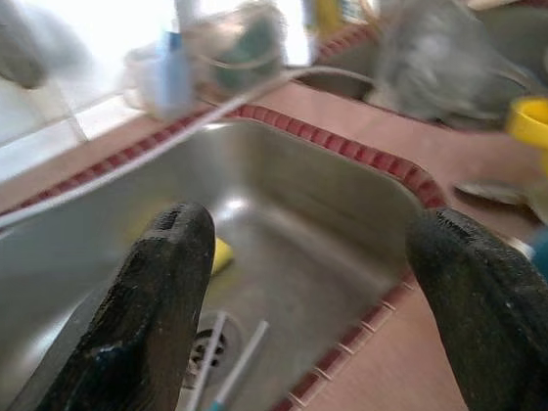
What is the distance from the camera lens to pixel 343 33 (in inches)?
24.40

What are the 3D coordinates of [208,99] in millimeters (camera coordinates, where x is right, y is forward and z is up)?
(-81, 488, 133)

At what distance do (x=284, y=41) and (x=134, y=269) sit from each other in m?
0.501

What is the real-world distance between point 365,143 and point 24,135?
366mm

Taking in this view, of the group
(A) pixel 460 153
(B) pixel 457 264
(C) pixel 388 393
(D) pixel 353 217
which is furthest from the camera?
(D) pixel 353 217

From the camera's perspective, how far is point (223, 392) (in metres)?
0.374

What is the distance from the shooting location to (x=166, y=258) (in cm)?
7.3

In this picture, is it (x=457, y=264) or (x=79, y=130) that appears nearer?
(x=457, y=264)

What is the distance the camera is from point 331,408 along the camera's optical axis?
0.202 meters

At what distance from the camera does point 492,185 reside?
0.284m

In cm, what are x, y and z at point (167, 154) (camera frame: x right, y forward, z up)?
(-12.1, 44.8, 5.9)

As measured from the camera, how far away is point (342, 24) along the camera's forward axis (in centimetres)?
64.2

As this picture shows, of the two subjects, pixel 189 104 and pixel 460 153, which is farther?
pixel 189 104

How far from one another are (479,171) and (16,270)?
1.447ft

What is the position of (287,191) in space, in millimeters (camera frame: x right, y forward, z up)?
(16, 485, 18)

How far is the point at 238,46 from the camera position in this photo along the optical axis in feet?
1.443

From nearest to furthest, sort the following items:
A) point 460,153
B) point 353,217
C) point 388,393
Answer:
point 388,393
point 460,153
point 353,217

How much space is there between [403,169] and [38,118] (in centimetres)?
39.0

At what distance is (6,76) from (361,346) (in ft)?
1.351

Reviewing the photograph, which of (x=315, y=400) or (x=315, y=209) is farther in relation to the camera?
(x=315, y=209)

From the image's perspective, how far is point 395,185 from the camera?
343 mm

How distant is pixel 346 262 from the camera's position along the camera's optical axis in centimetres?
45.1

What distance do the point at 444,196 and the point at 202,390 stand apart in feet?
0.944
